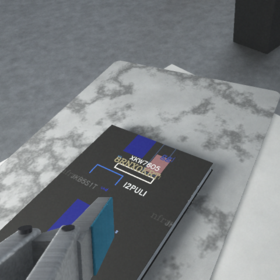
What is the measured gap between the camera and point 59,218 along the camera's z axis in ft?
1.229

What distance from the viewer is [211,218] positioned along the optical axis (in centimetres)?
35.6

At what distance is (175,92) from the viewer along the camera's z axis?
21.29 inches

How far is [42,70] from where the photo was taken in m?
1.986

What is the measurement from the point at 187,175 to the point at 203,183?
0.081 ft

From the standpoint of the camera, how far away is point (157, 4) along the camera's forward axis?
251.7 cm

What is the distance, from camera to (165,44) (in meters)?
2.031

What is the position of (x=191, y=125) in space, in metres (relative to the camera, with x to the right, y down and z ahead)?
(0.079, -0.023, 0.476)

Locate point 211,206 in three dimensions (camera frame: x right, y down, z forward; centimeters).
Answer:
(8.5, 8.0, 36.7)

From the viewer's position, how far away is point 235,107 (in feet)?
1.609

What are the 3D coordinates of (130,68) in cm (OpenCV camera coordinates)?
(-1.8, -14.1, 62.0)

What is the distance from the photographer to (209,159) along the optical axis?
0.420 m

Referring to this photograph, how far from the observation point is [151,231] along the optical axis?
0.342 meters
